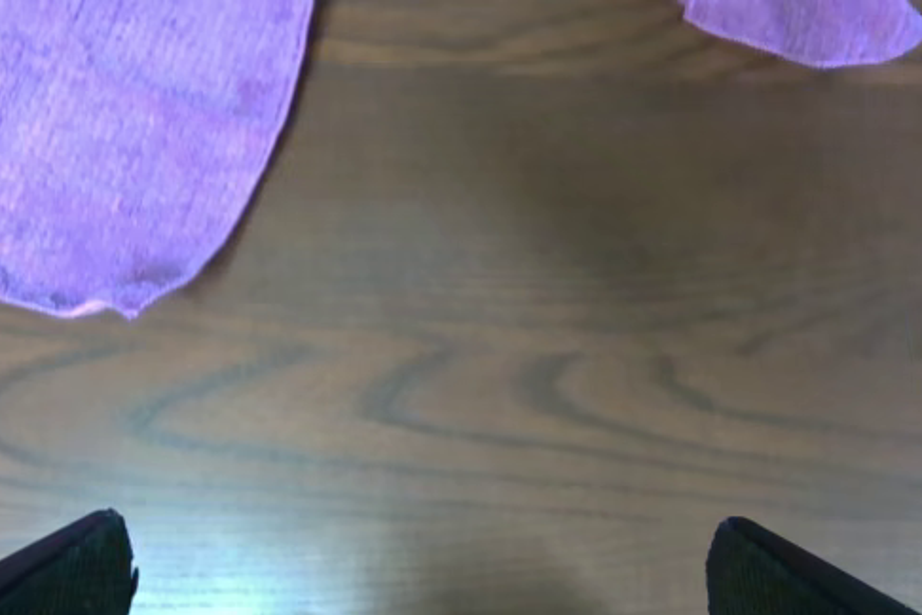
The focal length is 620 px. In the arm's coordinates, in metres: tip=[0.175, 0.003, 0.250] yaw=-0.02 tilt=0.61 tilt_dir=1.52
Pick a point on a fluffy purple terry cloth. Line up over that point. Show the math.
Fluffy purple terry cloth: pixel (826, 35)
Where the gripper would land: (405, 483)
Gap right in the image ~ 0.245 m
Gap up in the image ~ 0.257 m
Image right, in the arm's axes = (cos(yaw), sin(yaw)) = (cos(-0.02), sin(-0.02)) = (1.000, -0.020)
Image up, in the arm's axes = (-sin(yaw), cos(yaw)) = (0.020, 1.000)
Move = gap right * image right + gap up * image up = 0.245 * (1.000, -0.020) + 0.257 * (0.020, 1.000) = (0.250, 0.252) m
Goal = tip + move = (0.175, 0.003) + (0.250, 0.252) = (0.425, 0.255) m
Length of the move = sqrt(0.250**2 + 0.252**2) = 0.355 m
Lined up to begin with (within 0.02 m)? 0.355 >= 0.02, so no
